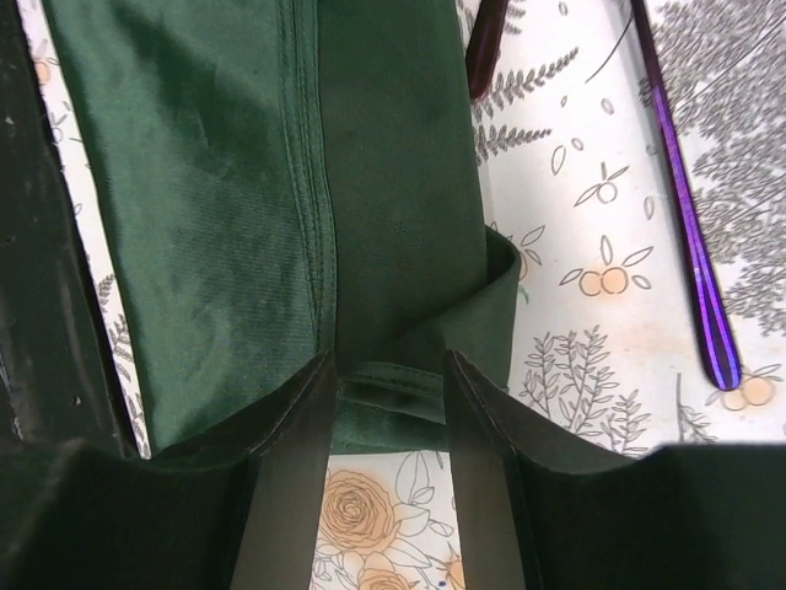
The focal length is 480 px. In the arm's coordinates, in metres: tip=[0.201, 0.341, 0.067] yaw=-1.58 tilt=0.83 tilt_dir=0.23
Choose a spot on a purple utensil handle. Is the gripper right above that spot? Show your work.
Purple utensil handle: at (714, 328)
Spot straight below the gripper: (405, 349)
Offset right in the picture ≈ 0.104 m
Offset up in the picture ≈ 0.008 m
Picture right, in the arm's axes = (cos(yaw), sin(yaw)) = (cos(-1.58), sin(-1.58)) = (-0.009, -1.000)
Picture up, in the arm's axes = (-sin(yaw), cos(yaw)) = (1.000, -0.009)
Move = offset right · picture right + offset up · picture up = 0.104 · (-0.009, -1.000) + 0.008 · (1.000, -0.009) = (0.007, -0.104) m
Target = tip + move = (0.201, 0.341) + (0.007, -0.104) = (0.208, 0.237) m
Distance to move = √(0.007² + (-0.104)²) = 0.104 m
Lined up (within 0.02 m)? 0.104 ≥ 0.02, so no
